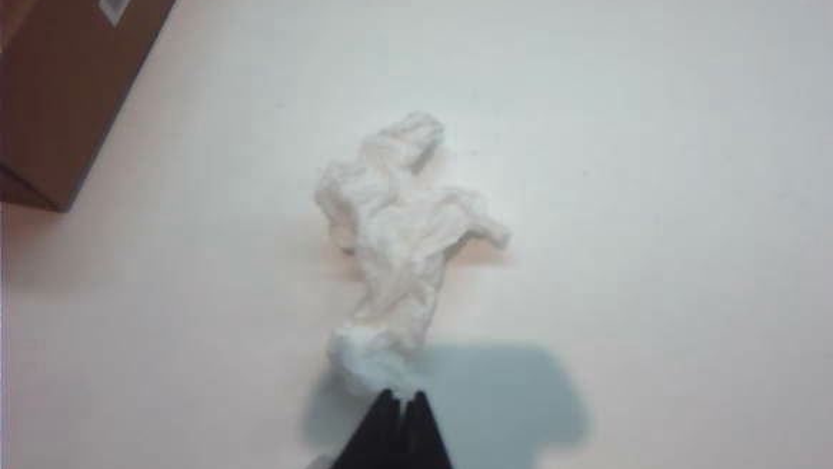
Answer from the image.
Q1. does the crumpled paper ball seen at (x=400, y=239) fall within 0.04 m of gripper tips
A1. No.

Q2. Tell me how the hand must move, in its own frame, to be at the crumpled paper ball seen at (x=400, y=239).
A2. 0.014 m left, 0.045 m down and 0.100 m forward.

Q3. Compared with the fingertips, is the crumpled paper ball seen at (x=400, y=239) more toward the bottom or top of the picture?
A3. Top.

